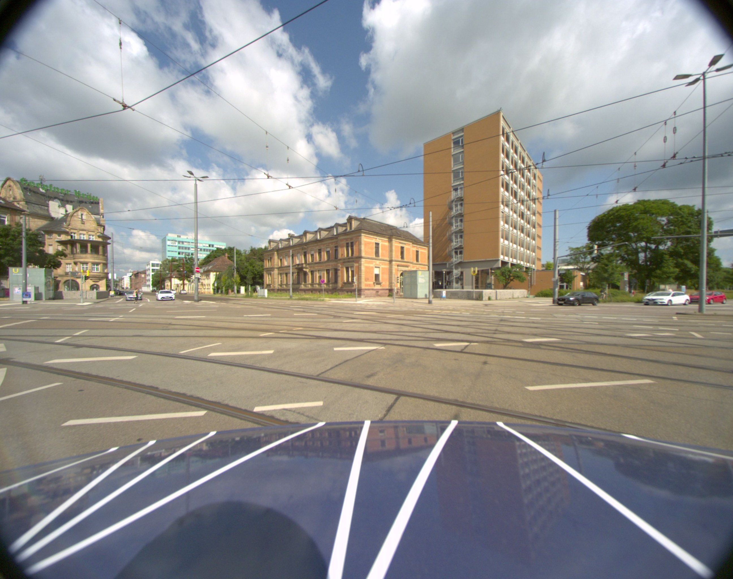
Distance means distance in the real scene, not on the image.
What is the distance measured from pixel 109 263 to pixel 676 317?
90.2m

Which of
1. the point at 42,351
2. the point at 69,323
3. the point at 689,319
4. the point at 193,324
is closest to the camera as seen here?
the point at 42,351

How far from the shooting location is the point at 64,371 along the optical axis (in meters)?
5.35

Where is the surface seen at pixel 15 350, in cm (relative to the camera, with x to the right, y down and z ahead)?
(-988, 162, 721)

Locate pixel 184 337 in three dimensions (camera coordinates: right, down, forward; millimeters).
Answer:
(-6318, 1566, 8868)

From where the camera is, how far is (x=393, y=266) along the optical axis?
45836 mm

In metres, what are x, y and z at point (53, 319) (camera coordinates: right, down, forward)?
(-17.47, 1.50, 14.32)

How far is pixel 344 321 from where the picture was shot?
13179 millimetres

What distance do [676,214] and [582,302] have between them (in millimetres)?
42382

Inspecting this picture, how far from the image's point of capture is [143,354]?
6.71 meters

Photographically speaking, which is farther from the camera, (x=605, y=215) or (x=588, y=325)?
(x=605, y=215)

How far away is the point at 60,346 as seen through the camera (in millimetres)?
7679

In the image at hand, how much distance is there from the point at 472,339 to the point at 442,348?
190 cm

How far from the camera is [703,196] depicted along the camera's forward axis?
15.1 meters

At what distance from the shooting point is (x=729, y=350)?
7307mm

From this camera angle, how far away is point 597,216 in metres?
61.9

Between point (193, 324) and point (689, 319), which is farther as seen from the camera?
point (689, 319)

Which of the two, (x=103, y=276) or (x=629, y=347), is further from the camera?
(x=103, y=276)

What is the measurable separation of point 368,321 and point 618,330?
35.1ft

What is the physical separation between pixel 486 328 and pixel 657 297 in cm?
2813

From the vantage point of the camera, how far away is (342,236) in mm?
44583

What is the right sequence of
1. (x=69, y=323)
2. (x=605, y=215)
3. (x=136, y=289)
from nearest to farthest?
(x=69, y=323) < (x=136, y=289) < (x=605, y=215)

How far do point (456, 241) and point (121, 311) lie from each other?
57122 mm
